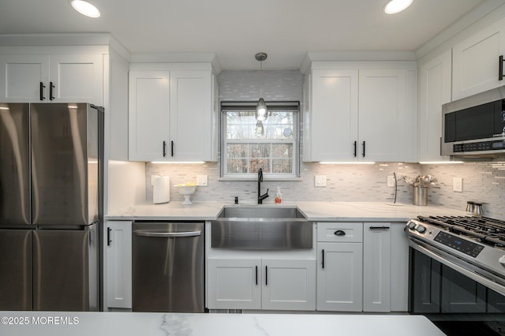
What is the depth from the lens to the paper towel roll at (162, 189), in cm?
240.6
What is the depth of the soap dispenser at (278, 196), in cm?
251.4
